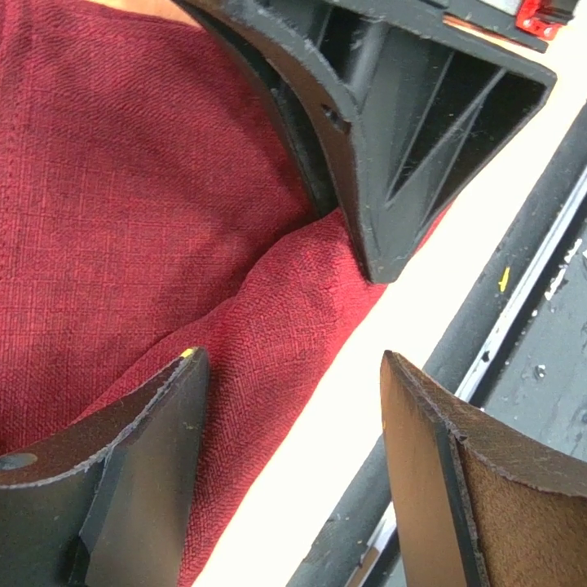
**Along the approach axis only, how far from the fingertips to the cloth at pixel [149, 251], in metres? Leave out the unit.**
0.041

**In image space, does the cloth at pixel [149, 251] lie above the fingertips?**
yes

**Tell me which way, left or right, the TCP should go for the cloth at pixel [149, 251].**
left

